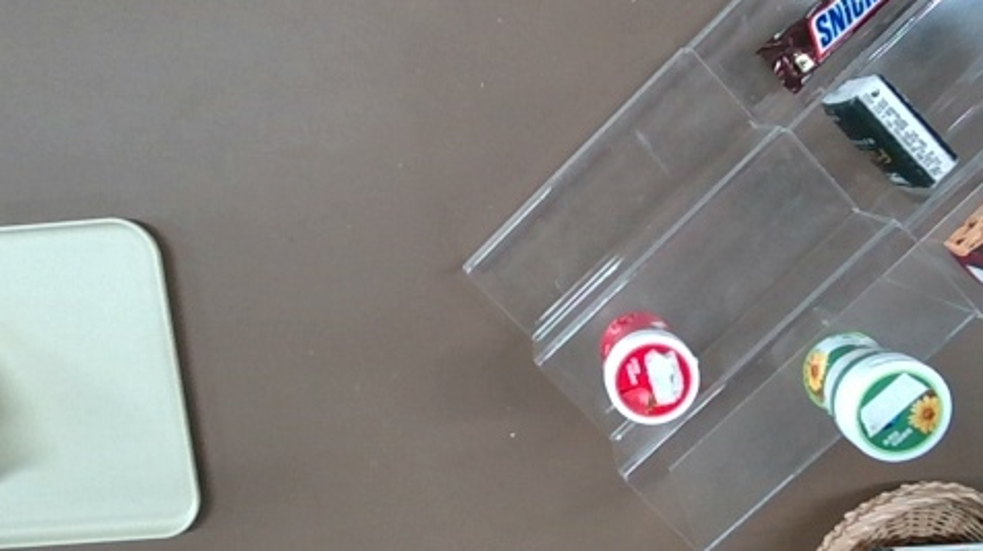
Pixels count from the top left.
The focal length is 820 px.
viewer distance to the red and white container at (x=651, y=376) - 42.9 cm.
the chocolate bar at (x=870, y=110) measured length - 7.8 cm.
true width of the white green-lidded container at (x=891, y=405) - 4.8 cm.
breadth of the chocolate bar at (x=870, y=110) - 3.8 cm.
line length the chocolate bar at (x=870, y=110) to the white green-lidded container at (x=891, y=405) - 17.2 cm.
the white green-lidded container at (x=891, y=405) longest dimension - 7.5 cm.
